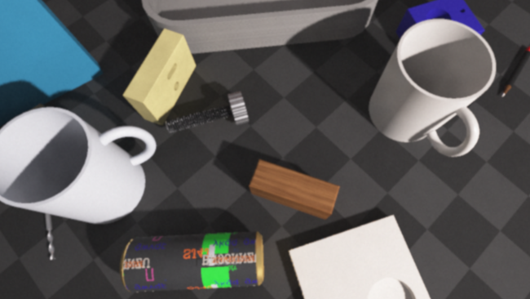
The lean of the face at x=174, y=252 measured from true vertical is 72°.
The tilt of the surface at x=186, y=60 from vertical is 0°.
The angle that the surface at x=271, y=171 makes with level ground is 0°.
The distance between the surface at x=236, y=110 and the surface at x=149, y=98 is 9.7 cm.
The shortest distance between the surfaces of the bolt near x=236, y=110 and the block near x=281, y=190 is 5.9 cm.
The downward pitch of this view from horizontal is 69°.
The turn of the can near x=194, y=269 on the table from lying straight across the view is 2°.
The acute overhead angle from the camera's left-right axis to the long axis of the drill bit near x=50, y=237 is 72°.
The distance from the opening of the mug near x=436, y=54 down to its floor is 10.0 cm.
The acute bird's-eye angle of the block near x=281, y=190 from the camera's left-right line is 20°.
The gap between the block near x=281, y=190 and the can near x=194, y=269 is 4.0 cm.
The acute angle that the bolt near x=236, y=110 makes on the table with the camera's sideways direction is 16°.
